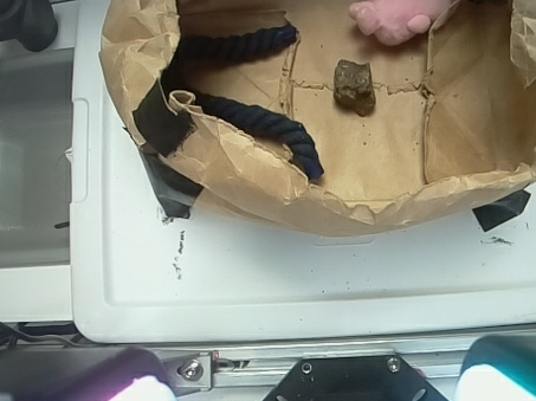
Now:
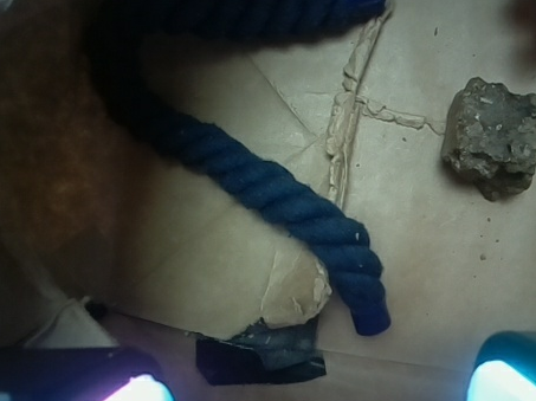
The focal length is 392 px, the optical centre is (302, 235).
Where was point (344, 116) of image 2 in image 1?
[286, 86]
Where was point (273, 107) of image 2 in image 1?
[252, 88]
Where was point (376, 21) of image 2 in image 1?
[293, 45]
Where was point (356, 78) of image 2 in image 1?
[288, 70]
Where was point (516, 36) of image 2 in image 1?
[358, 42]
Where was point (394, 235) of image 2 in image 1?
[319, 139]
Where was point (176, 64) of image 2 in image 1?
[200, 75]
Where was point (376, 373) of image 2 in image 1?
[324, 208]
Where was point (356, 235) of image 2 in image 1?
[299, 127]
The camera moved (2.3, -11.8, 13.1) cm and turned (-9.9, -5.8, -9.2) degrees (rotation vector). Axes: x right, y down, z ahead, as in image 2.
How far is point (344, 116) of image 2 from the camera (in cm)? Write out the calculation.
Match in image 1: (286, 86)
Lens distortion: small
Without the rotation = (286, 86) rotated by (9.9, 5.8, 9.2) degrees = (358, 4)
Parallax in y = 4 - 116 = -112 px
Pixels from centre = 4 - 235 = -231 px
Depth = (focal length · move down - pixels from centre · move ahead) / parallax = (392 · (-11.8) - (-231) · 13.1) / (-112) = (-4625.6 - (-3026.1)) / (-112) = -1599.5 / (-112) = 14.3 cm
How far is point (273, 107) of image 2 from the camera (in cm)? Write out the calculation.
Match in image 1: (252, 88)
Lens distortion: small
Without the rotation = (252, 88) rotated by (9.9, 5.8, 9.2) degrees = (321, 2)
Parallax in y = 2 - 107 = -105 px
Pixels from centre = 2 - 235 = -233 px
Depth = (focal length · move down - pixels from centre · move ahead) / parallax = (392 · (-11.8) - (-233) · 13.1) / (-105) = (-4625.6 - (-3052.3)) / (-105) = -1573.3 / (-105) = 15.0 cm
